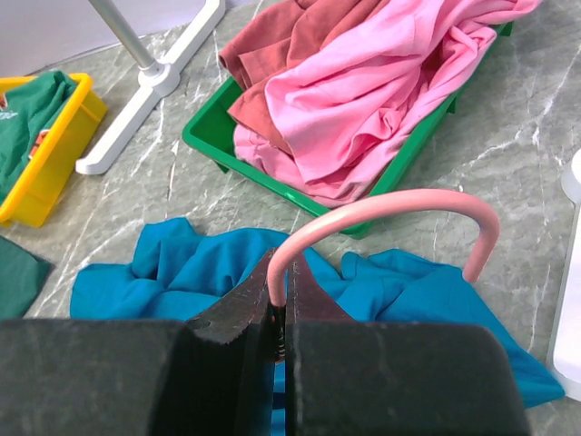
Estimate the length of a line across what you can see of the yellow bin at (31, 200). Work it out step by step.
Real size ≈ 22.1 cm
Edges: (19, 222), (91, 87)
Size in pixels = √((91 - 19)² + (222 - 87)²) = 153 px
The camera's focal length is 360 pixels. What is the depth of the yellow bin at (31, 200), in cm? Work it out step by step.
Distance = focal length · real size / size in pixels = 360 · 22.1 / 153 = 52.0 cm
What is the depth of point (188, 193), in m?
0.451
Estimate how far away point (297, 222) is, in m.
0.386
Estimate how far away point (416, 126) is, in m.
0.325
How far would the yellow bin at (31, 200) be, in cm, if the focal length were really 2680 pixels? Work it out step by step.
Distance = focal length · real size / size in pixels = 2680 · 22.1 / 153 = 387.1 cm
